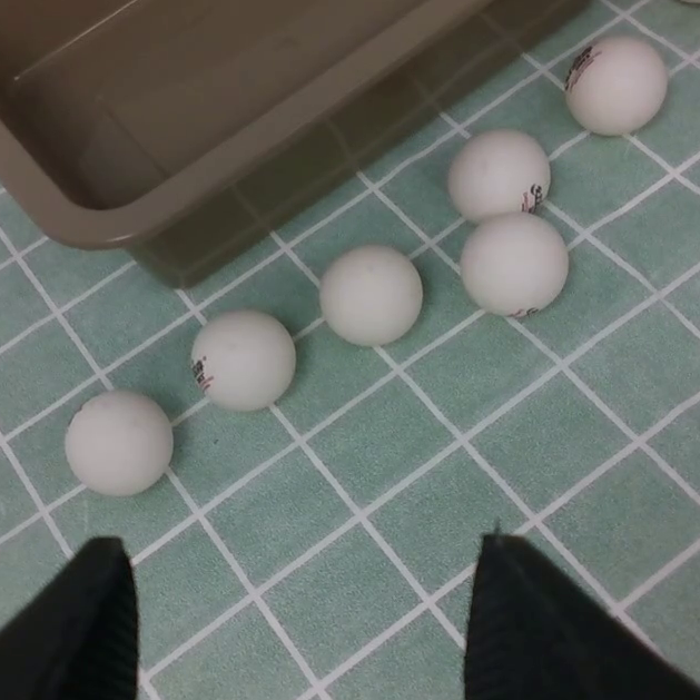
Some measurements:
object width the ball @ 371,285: 3.9 cm
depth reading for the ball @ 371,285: 37.6 cm
